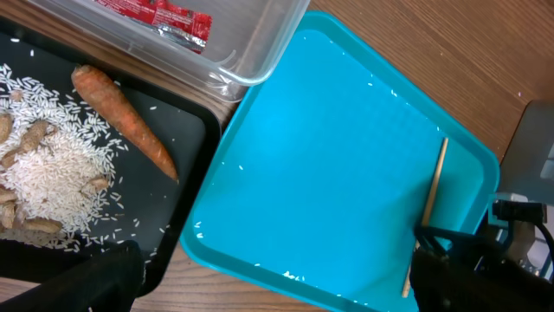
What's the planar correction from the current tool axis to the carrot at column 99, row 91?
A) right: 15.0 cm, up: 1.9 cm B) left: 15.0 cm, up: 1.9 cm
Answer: B
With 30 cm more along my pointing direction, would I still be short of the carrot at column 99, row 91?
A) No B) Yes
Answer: A
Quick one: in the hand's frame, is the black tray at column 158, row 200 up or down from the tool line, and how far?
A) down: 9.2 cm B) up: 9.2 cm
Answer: A
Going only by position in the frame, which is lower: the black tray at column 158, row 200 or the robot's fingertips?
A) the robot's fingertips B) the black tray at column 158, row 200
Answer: A
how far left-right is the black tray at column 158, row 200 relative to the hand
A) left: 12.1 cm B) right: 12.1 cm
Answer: A
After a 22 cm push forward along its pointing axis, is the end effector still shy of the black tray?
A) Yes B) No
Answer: B
